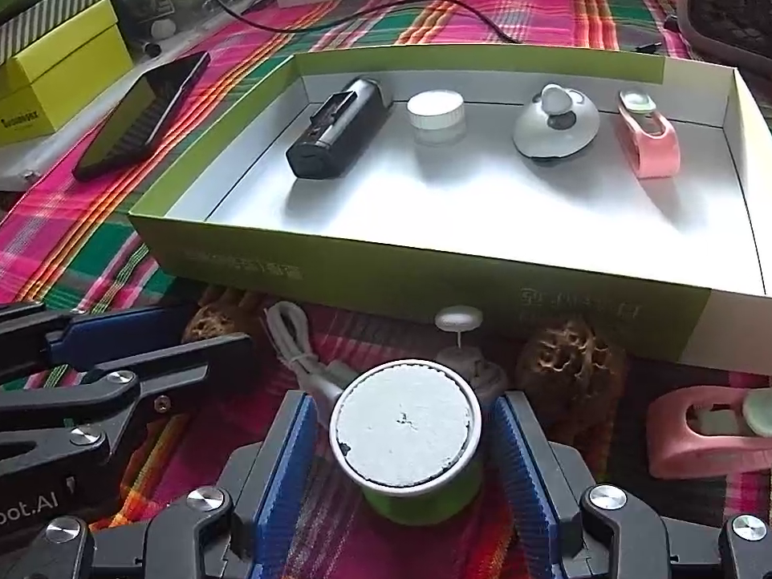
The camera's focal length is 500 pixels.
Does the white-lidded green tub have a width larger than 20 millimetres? Yes
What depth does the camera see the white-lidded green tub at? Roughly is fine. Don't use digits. One hundred three millimetres
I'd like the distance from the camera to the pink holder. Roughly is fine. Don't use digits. Ninety-eight millimetres
